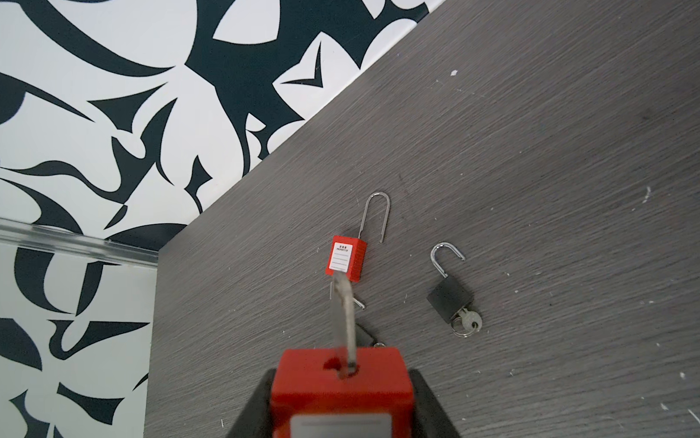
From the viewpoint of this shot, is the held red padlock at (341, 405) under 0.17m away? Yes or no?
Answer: Yes
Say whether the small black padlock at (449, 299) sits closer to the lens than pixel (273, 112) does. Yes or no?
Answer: Yes
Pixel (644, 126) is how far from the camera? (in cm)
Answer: About 23.2cm
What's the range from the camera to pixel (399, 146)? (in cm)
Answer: About 36.4cm
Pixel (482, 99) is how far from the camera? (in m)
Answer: About 0.317m
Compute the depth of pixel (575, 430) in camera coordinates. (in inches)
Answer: About 8.2in
